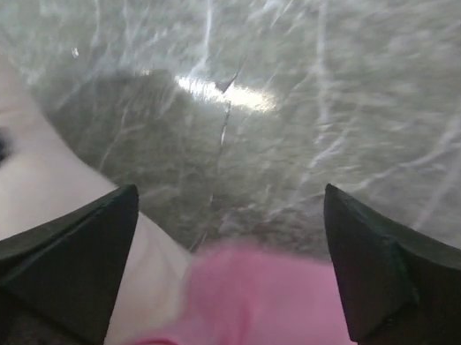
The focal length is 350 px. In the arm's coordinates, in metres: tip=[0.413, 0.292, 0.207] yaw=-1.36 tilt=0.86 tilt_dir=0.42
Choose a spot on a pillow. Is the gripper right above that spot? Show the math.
Pillow: pixel (22, 181)
Where the gripper would land: (282, 163)
Offset right in the image ≈ -0.110 m
Offset up in the image ≈ 0.002 m
Image right, in the arm's axes = (cos(yaw), sin(yaw)) = (cos(-1.36), sin(-1.36)) = (0.209, -0.978)
Image up, in the arm's axes = (-sin(yaw), cos(yaw)) = (0.978, 0.209)
Move = offset right × image right + offset up × image up = -0.110 × (0.209, -0.978) + 0.002 × (0.978, 0.209) = (-0.021, 0.108) m
Goal = tip + move = (0.413, 0.292) + (-0.021, 0.108) = (0.392, 0.400) m
Length of the move = √((-0.021)² + 0.108²) = 0.110 m
Lined up (within 0.02 m)? 0.110 ≥ 0.02, so no
